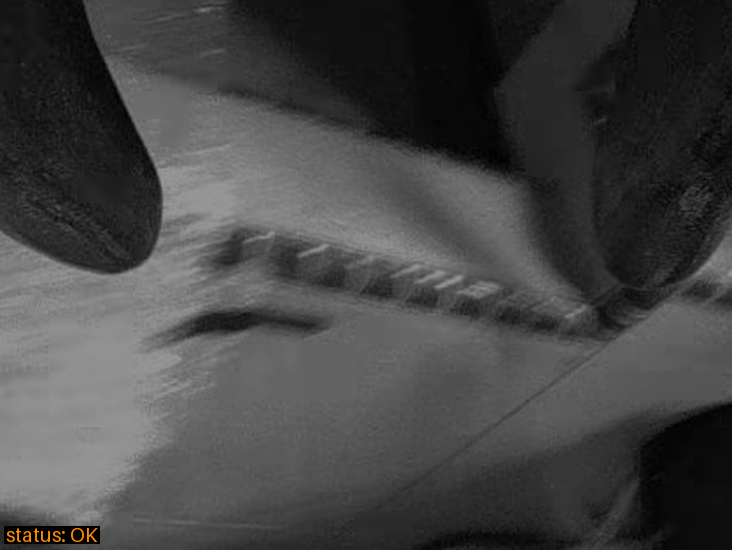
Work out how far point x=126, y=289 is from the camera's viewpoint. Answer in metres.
0.235 m
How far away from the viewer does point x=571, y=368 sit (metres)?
0.346 m
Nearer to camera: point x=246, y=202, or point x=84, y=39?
Point x=84, y=39
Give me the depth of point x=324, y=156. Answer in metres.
0.269 m
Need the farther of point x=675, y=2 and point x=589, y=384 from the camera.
Point x=589, y=384
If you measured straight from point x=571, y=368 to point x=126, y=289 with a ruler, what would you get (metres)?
0.214 m
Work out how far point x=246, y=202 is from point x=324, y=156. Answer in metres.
0.045 m
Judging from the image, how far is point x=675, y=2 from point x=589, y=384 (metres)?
0.316 m
